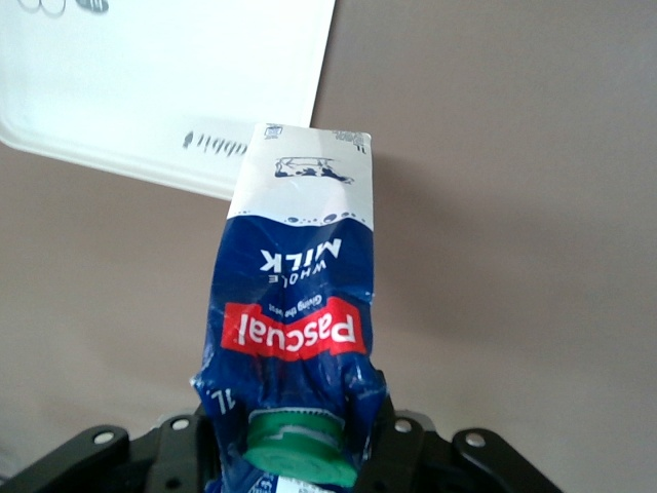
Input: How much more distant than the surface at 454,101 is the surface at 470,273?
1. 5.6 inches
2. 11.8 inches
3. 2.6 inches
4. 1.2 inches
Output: 3
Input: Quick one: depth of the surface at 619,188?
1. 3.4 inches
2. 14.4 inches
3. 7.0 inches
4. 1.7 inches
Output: 2
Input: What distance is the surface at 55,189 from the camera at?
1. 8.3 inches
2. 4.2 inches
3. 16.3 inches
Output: 3
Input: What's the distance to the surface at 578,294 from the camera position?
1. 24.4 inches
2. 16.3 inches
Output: 2
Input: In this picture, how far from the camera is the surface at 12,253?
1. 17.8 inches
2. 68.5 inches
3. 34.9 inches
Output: 1
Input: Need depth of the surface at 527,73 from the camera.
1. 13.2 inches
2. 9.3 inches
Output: 1
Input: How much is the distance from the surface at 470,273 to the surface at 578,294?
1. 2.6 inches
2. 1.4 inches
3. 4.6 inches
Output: 3
